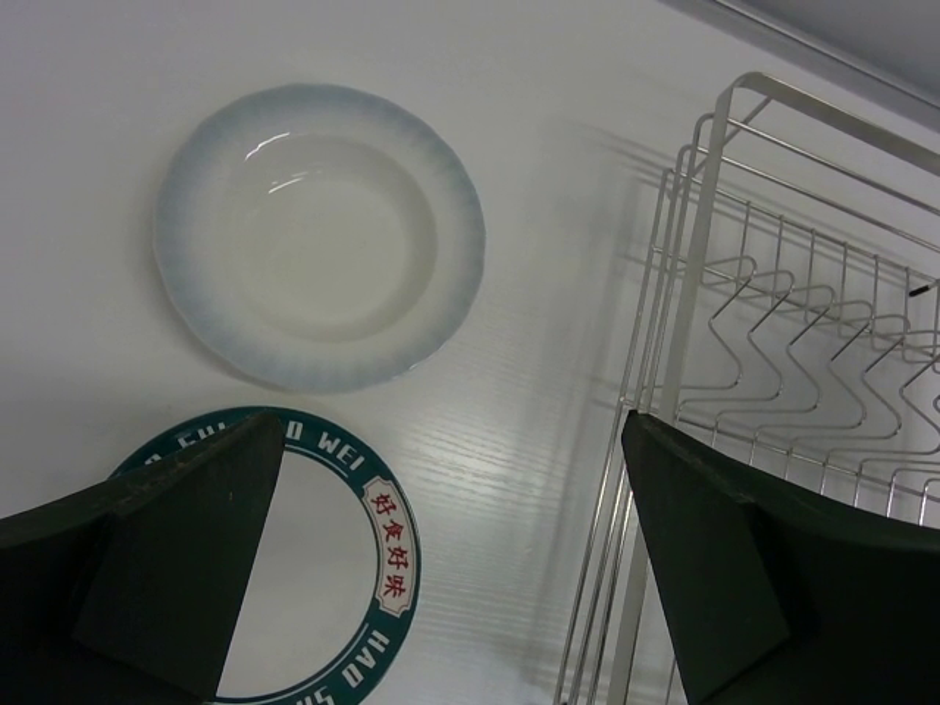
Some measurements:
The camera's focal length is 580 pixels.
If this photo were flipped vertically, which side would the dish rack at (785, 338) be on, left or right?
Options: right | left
right
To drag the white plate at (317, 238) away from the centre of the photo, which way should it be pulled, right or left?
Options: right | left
left
